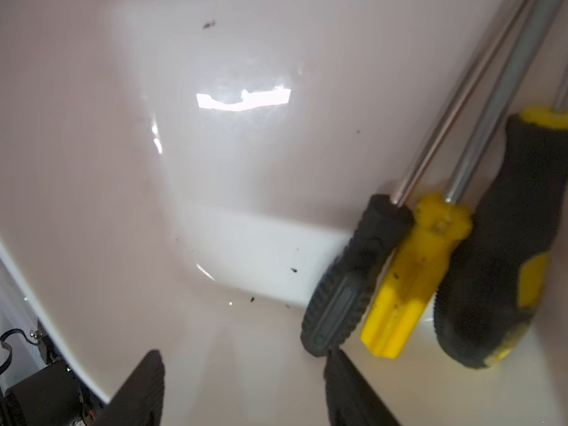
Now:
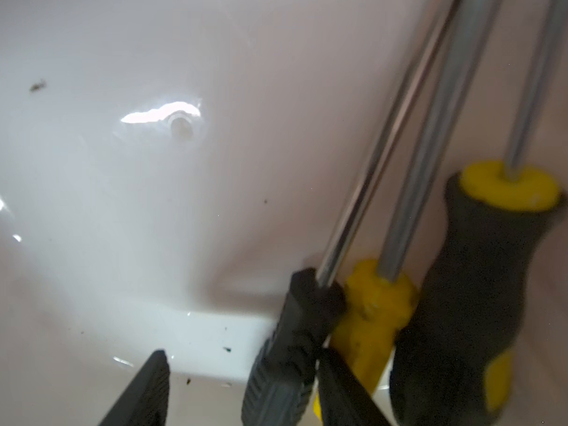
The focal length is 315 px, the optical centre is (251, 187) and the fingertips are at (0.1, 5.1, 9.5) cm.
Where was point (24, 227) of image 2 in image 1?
[162, 137]
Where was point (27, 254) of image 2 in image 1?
[156, 161]
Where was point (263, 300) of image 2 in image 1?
[342, 217]
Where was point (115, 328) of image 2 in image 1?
[204, 240]
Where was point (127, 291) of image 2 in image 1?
[227, 203]
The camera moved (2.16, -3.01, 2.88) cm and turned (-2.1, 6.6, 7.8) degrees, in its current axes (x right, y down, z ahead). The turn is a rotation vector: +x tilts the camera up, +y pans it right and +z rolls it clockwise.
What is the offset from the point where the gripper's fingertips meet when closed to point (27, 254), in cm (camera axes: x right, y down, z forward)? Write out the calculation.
Match in image 1: (156, 161)
Lens distortion: small
Without the rotation = (156, 161) rotated by (2.1, -6.6, -7.8) degrees = (111, 164)
Shift in y = 164 − 254 = -90 px
Pixels from centre = 164 − 187 = -23 px
Depth = (focal length × move down − pixels from centre × move ahead) ÷ shift = (315 × (-3.01) − (-23) × 2.88) ÷ (-90) = (-948.15 − (-66.24)) ÷ (-90) = -881.91 ÷ (-90) = 9.8 cm
Right of the camera ≈ -7.0 cm
Down from the camera ≈ 1.9 cm
Offset = (right, down, depth) − fingertips = (-7.0, 1.9, 9.8) − (0.1, 5.1, 9.5) = (-7.1, -3.2, 0.3) cm
Between the fingers? no
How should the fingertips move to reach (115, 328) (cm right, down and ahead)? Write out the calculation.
Match in image 1: (204, 240)
Lens distortion: small
Without the rotation = (204, 240) rotated by (2.1, -6.6, -7.8) degrees = (174, 238)
Shift in y = 238 − 328 = -90 px
Pixels from centre = 238 − 187 = 51 px
Depth = (focal length × move down − pixels from centre × move ahead) ÷ shift = (315 × (-3.01) − 51 × 2.88) ÷ (-90) = (-948.15 − 146.88) ÷ (-90) = -1095.03 ÷ (-90) = 12.2 cm
Right of the camera ≈ -5.3 cm
Down from the camera ≈ 5.1 cm
Offset = (right, down, depth) − fingertips = (-5.3, 5.1, 12.2) − (0.1, 5.1, 9.5) = (-5.4, 0.0, 2.7) cm
Between the fingers? no
